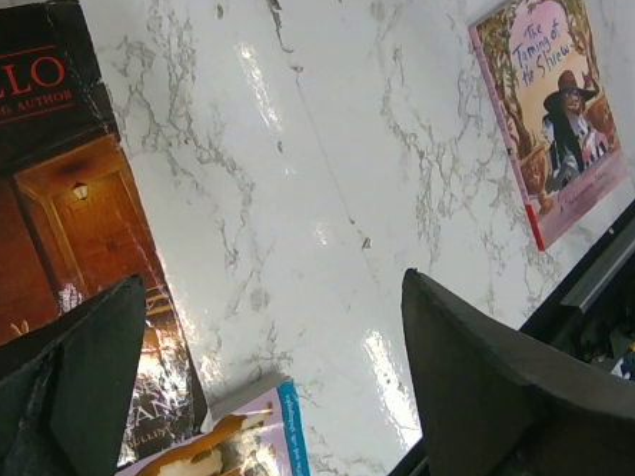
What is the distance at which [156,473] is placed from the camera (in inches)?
10.54

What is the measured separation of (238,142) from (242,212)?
0.124 ft

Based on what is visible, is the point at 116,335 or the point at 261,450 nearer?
the point at 116,335

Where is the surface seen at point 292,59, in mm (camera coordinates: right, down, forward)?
(-14, -101, 313)

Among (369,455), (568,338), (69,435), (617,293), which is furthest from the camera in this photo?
(617,293)

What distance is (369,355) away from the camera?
1.220 ft

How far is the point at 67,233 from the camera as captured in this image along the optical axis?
0.727 ft

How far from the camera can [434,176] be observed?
0.40 metres

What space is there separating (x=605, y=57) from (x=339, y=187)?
34.7cm

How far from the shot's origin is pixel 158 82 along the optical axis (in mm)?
266

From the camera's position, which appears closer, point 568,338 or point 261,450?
point 261,450

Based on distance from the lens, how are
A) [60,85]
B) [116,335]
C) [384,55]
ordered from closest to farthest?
[116,335] → [60,85] → [384,55]

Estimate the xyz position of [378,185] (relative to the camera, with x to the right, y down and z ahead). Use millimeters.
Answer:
(39, -34, 363)

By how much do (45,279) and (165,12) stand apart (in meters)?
0.14

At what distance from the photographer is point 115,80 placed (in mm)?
253

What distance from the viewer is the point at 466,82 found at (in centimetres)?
41.0

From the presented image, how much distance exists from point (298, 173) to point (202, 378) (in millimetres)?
125

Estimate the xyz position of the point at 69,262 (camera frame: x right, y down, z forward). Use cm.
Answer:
(-10.2, 1.0, 22.4)

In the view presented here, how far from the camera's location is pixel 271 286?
0.32m

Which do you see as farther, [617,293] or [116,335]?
[617,293]

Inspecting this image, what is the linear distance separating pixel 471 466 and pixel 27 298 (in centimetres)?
18.6

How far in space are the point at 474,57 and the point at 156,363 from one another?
0.31 metres

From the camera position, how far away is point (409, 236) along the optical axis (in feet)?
1.27
